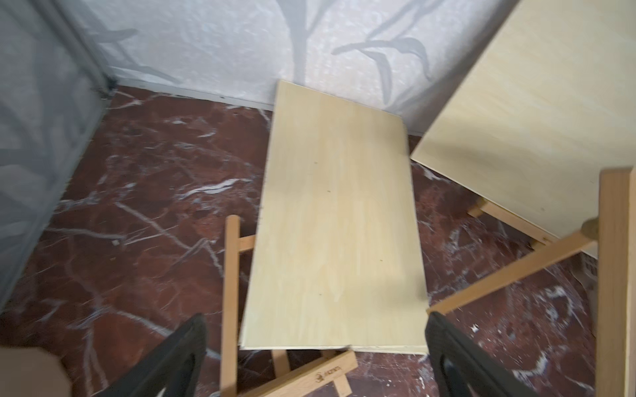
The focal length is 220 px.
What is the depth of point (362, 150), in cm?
46.5
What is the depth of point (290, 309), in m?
0.309
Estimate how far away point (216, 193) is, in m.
0.397
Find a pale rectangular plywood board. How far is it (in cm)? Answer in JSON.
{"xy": [337, 223], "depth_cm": 38.0}
